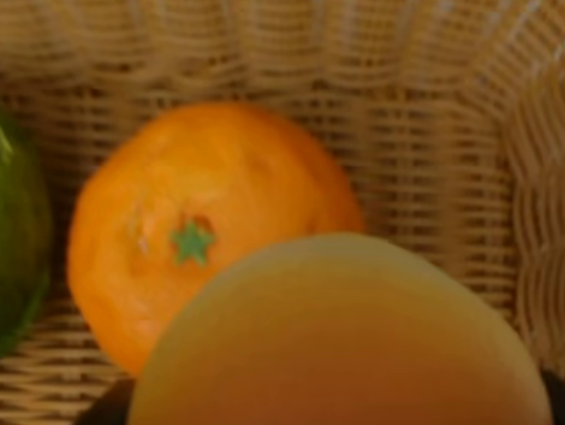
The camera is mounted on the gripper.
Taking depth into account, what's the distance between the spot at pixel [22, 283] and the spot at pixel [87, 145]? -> About 5.3 cm, straight-line.
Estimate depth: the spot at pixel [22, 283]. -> The spot at pixel [22, 283] sits about 18.4 cm away.
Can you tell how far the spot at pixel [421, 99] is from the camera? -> Maybe 22.2 cm.
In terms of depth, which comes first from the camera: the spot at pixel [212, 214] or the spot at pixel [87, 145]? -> That's the spot at pixel [212, 214].
